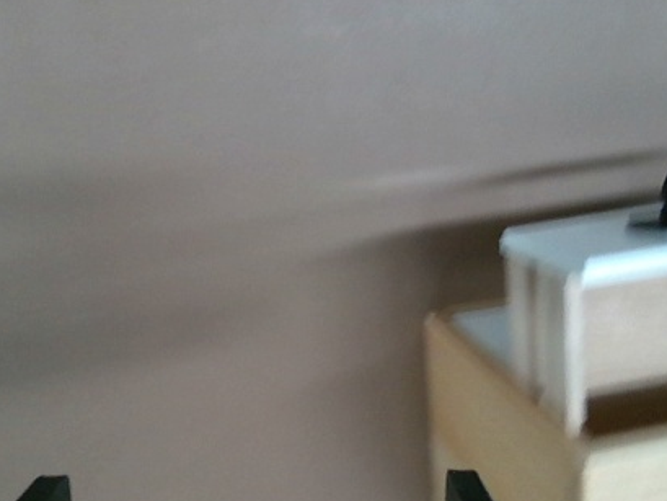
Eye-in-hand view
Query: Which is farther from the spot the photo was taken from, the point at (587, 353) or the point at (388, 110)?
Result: The point at (388, 110)
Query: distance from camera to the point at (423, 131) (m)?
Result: 0.447 m
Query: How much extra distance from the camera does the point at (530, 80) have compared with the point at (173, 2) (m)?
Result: 0.066 m
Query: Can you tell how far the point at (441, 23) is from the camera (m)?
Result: 0.431 m
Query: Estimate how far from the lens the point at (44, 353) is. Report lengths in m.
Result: 0.426 m
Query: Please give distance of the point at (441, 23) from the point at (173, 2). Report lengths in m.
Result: 0.178 m
